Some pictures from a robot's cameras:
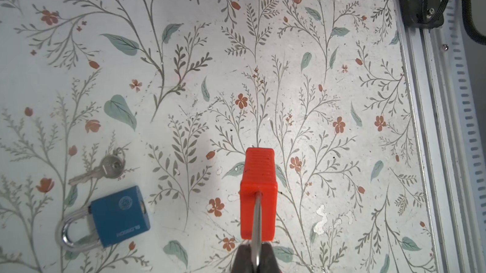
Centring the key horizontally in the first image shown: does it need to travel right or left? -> right
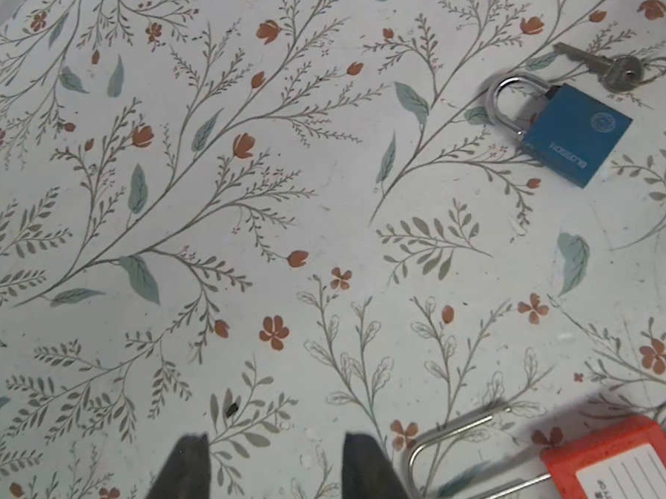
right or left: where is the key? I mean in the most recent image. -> right
